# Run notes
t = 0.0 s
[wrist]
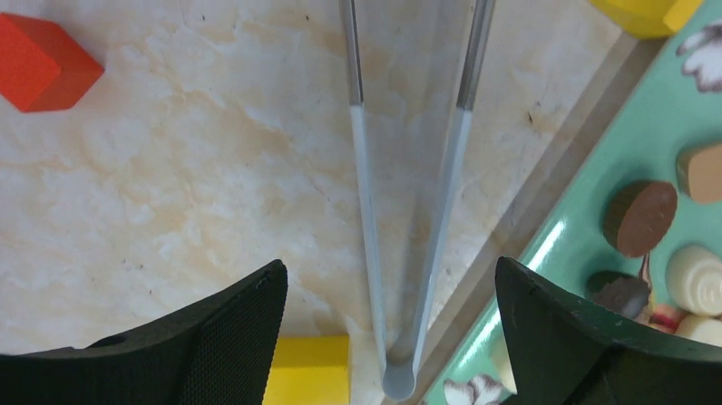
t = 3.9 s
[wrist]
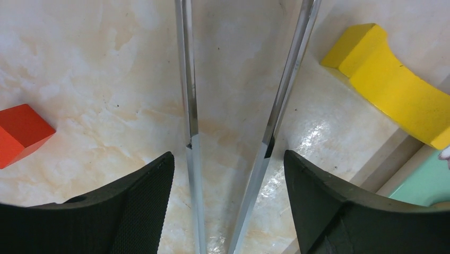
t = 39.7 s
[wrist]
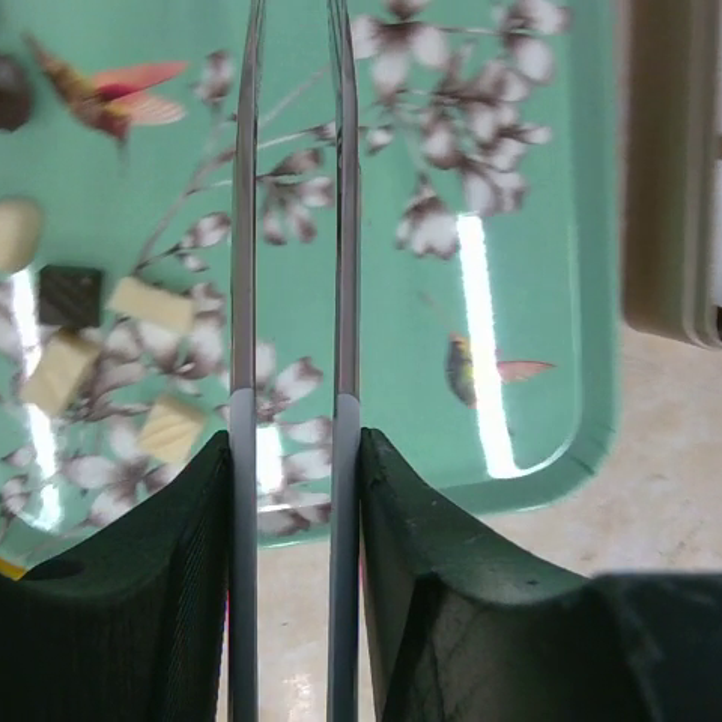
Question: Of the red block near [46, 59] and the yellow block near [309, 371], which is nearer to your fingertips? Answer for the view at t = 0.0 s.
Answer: yellow block

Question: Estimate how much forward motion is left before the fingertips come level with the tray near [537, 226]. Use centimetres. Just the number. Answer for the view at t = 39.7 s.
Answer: 16

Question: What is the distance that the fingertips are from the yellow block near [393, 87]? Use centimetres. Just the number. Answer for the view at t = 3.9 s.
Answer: 10

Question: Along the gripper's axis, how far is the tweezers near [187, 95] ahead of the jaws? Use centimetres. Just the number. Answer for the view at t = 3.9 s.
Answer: 2

